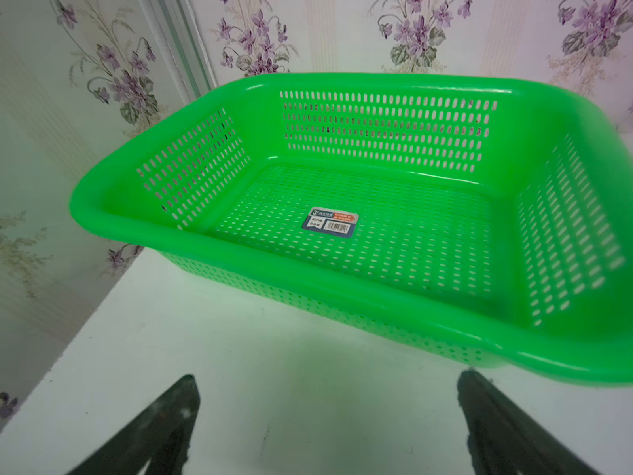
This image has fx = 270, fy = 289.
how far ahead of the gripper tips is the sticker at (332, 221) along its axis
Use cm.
around 19.8 cm
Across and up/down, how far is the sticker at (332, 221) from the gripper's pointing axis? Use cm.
0.1 cm to the right, 3.0 cm down
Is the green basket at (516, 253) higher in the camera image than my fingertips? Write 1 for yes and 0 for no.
1
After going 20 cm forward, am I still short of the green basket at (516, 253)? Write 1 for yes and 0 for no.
0
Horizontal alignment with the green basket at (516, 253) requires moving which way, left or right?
right
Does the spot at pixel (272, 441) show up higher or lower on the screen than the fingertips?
lower
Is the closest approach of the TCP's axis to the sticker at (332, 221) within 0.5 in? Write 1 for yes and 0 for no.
0
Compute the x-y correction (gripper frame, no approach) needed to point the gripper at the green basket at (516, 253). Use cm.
15.6 cm to the right, 2.7 cm down
